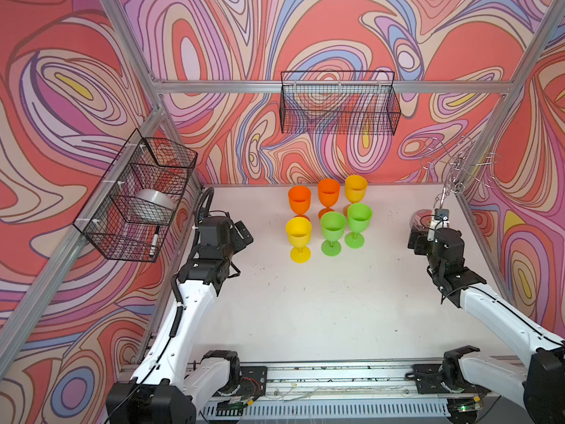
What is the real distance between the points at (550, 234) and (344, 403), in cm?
74.5
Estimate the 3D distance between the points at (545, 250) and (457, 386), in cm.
47.1
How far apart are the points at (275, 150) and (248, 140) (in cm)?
11.7
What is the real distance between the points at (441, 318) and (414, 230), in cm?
31.8
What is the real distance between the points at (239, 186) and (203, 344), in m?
0.691
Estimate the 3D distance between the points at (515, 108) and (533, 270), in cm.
54.5
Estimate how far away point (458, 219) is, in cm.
112.8
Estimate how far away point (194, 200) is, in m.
1.234
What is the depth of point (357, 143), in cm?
112.9
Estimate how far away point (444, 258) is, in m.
0.654
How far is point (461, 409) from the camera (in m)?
0.718
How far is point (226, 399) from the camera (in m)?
0.714
